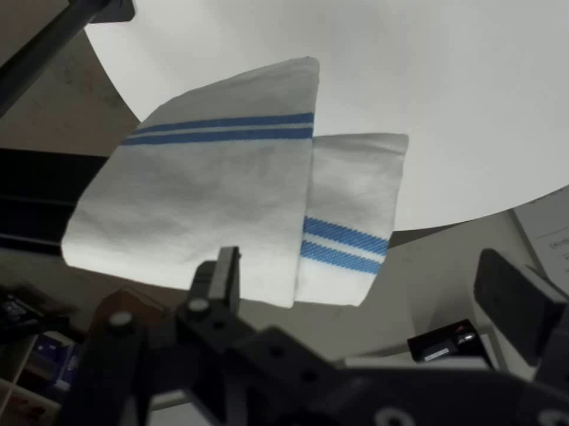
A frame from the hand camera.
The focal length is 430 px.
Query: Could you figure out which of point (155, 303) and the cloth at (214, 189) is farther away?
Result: point (155, 303)
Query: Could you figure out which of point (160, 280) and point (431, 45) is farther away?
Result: point (431, 45)
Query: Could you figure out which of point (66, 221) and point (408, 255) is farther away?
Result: point (408, 255)
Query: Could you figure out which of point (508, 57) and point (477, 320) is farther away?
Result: point (477, 320)
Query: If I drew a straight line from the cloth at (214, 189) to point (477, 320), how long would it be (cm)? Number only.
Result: 124.3
